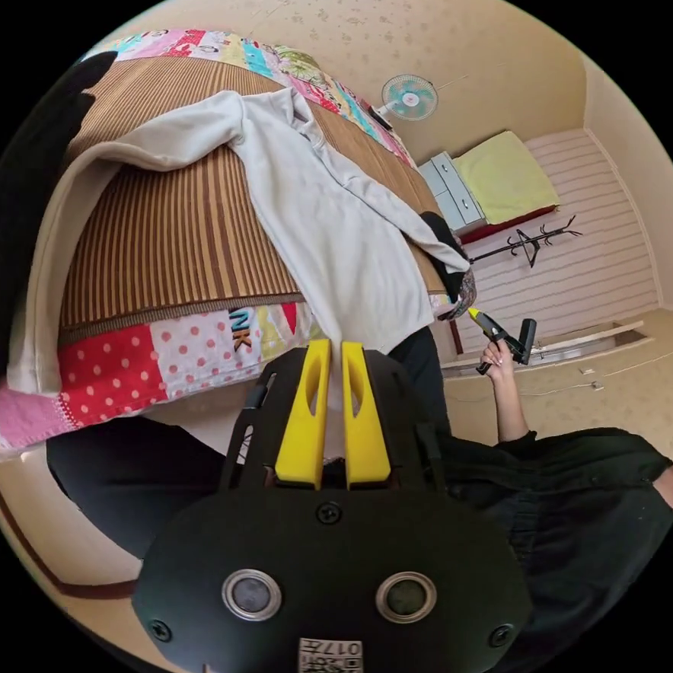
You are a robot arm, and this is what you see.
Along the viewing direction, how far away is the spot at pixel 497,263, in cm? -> 211.3 centimeters.
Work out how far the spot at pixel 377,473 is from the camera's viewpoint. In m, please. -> 0.060 meters.
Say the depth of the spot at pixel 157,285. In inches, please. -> 6.8 inches.
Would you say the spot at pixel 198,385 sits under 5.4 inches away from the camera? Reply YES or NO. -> NO.
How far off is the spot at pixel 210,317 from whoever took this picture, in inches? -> 8.3 inches.
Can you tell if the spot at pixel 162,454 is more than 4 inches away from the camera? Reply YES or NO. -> YES.
